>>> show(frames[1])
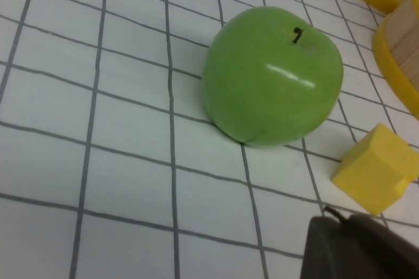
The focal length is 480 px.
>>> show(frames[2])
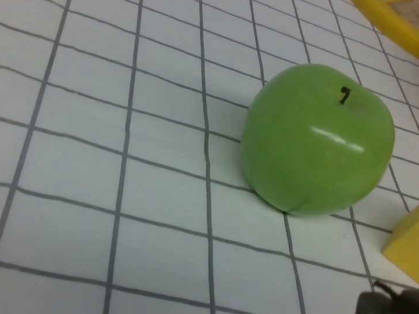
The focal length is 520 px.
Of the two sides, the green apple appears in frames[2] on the right.
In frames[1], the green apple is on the right.
